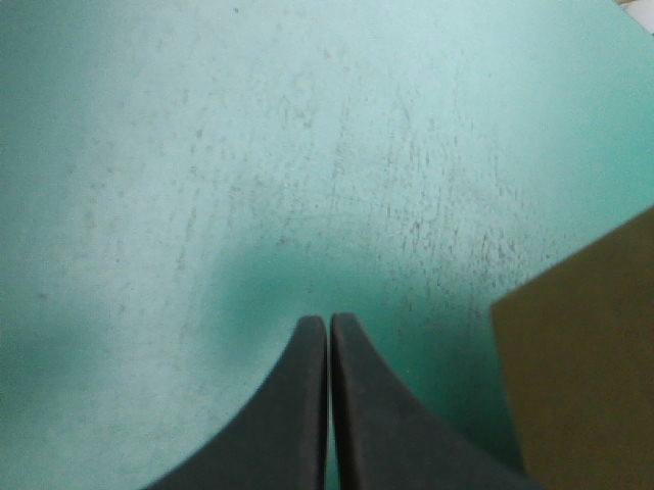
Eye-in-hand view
the spot at pixel column 440, row 350 farther than the spot at pixel column 21, row 331 by (inches) = 5.4
larger camera distance the spot at pixel column 448, row 467 or the spot at pixel column 204, row 292 = spot at pixel column 204, row 292
proximity winner the spot at pixel column 30, row 177 vs the spot at pixel column 286, row 114 = spot at pixel column 30, row 177
Euclidean the spot at pixel column 21, row 331–the spot at pixel column 30, row 177 (inches) = 2.8
